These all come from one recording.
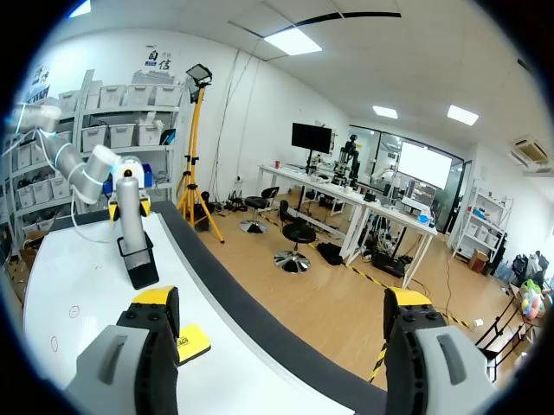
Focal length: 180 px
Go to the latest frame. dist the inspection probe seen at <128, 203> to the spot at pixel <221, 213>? 2.40 m
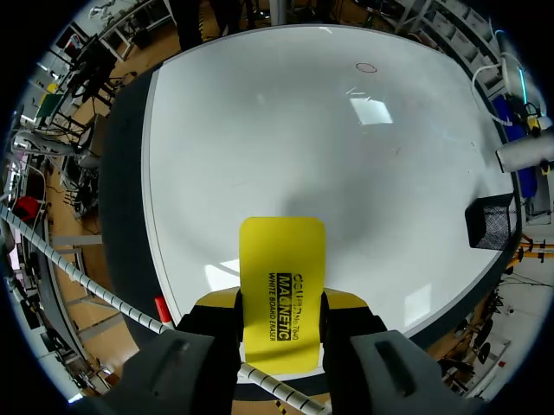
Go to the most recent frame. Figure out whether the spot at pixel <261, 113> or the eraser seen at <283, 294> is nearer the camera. The eraser seen at <283, 294>
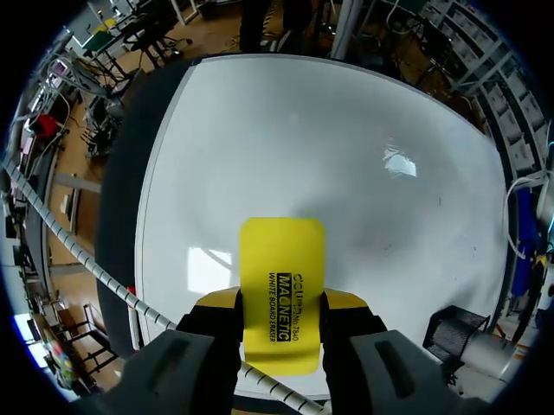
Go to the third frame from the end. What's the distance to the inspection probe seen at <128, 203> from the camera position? 0.24 m
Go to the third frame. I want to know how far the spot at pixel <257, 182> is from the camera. 0.21 m
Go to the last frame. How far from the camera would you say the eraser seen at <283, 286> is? 0.09 m
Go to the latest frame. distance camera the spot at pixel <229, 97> 0.22 m
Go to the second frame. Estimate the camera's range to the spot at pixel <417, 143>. 0.19 m
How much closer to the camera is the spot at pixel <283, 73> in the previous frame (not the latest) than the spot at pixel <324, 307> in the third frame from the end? 1.07 m
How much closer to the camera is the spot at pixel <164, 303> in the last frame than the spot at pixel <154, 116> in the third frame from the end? 1.11 m
